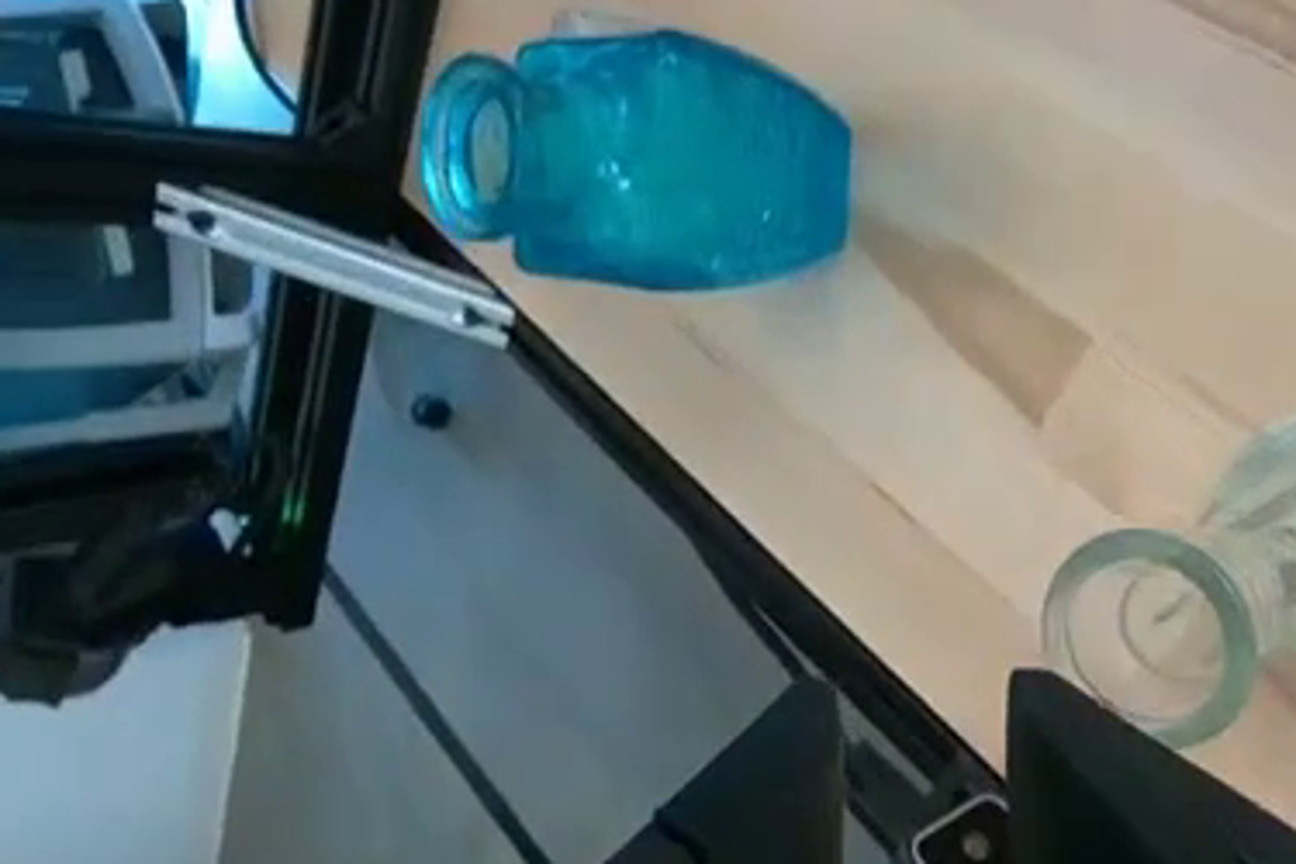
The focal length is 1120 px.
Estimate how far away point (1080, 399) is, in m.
0.32
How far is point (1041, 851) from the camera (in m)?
0.09
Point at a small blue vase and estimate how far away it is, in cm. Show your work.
Location: (637, 150)
Endpoints: (635, 32), (635, 285)
Size in the image = 285 - 32 = 253 px
Physical size ~ 6.5 cm
Depth = focal length * physical size / size in the image = 1120 * 6.5 / 253 = 28.8 cm
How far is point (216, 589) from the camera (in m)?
0.64
